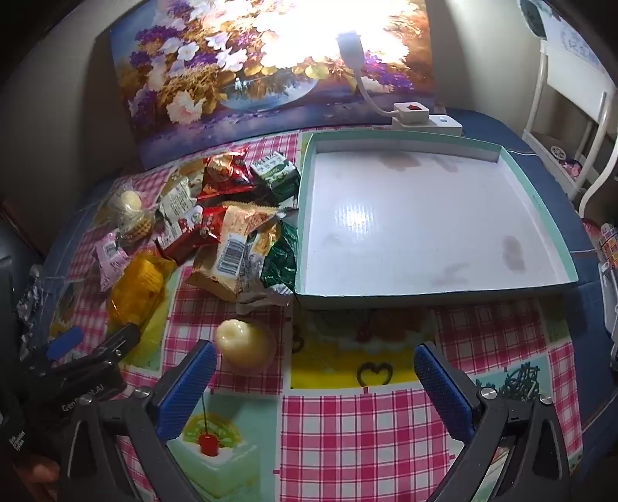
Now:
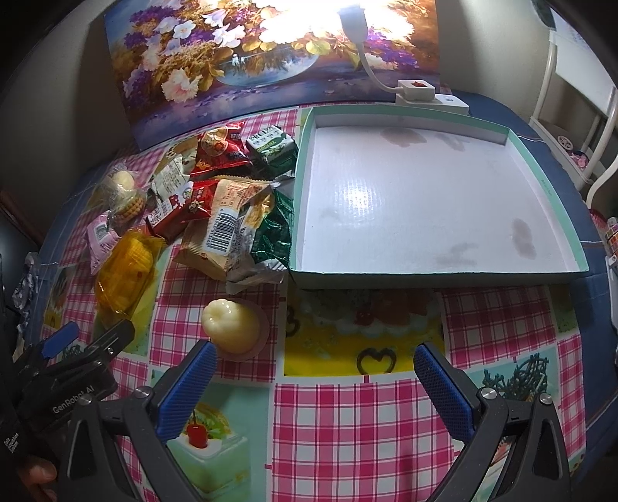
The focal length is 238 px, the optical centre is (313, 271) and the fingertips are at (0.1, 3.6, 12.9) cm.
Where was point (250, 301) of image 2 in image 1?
[259, 321]
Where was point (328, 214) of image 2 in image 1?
[329, 239]
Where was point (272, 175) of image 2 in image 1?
[276, 201]
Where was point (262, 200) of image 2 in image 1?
[269, 229]
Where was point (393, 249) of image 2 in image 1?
[390, 271]
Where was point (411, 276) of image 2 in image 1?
[406, 297]
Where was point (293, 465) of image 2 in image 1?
[299, 469]
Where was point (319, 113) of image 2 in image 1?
[319, 139]
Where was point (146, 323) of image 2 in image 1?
[158, 340]
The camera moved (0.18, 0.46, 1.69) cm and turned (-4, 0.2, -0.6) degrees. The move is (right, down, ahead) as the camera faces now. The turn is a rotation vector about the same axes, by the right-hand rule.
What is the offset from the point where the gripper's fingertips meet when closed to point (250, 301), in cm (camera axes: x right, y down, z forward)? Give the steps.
In image 1: (259, 321)
Lens distortion: small
Corrected for the turn = (259, 321) rotated by (4, -0.2, 0.6) degrees = (258, 303)
Disparity in x = 258 - 250 = 8 px, too small to triangulate
Estimated depth ≈ 17.8 cm
Right of the camera = (x - centre x) × depth / focal length = (250 - 313) × 17.8 / 238 = -4.7 cm
Down from the camera = (y - centre y) × depth / focal length = (301 - 271) × 17.8 / 238 = 2.2 cm
From the fingertips = (right, down, depth) - fingertips = (-4.7, 2.2, 17.8) - (0.1, 3.6, 12.9) = (-4.8, -1.4, 4.9) cm
Between the fingers? no
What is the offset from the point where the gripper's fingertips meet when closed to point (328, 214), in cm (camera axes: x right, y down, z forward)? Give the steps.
In image 1: (329, 239)
Lens distortion: small
Corrected for the turn = (329, 239) rotated by (4, -0.2, 0.6) degrees = (329, 222)
Disparity in y = 222 - 214 = 8 px, too small to triangulate
Estimated depth ≈ 20.2 cm
Right of the camera ≈ 1.3 cm
Down from the camera ≈ -5.0 cm
From the fingertips = (right, down, depth) - fingertips = (1.3, -5.0, 20.2) - (0.1, 3.6, 12.9) = (1.2, -8.6, 7.3) cm
Between the fingers? no
